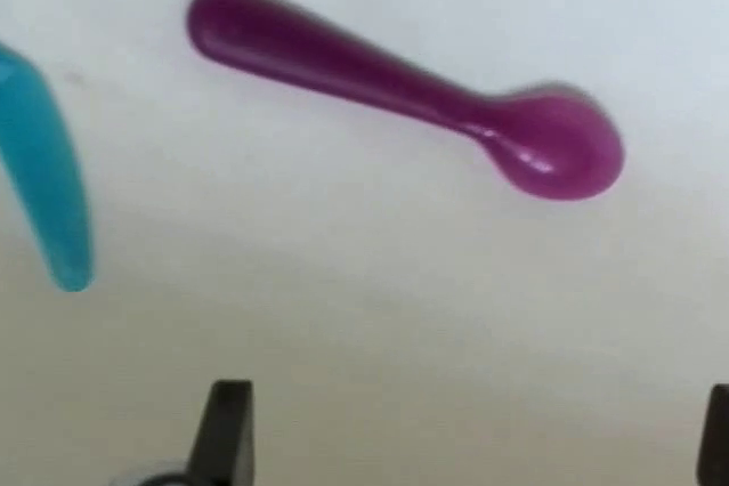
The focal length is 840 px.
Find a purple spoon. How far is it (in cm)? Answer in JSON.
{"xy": [544, 132], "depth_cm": 28.4}
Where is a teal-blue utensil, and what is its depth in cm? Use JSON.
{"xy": [2, 83], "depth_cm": 25.7}
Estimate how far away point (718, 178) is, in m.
0.304
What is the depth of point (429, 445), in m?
0.333
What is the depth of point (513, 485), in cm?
34.7
